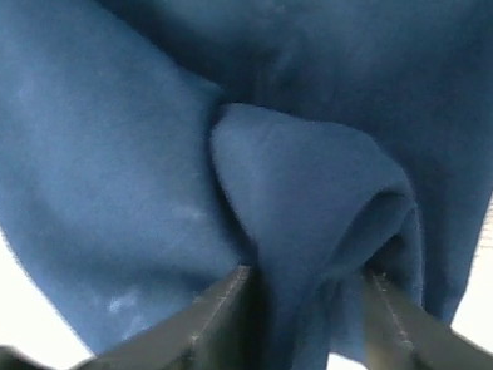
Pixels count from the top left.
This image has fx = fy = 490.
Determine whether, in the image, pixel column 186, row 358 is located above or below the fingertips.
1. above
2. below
2
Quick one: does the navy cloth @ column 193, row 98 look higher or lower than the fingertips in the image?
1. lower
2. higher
2
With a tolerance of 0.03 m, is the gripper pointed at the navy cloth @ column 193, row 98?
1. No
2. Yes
1
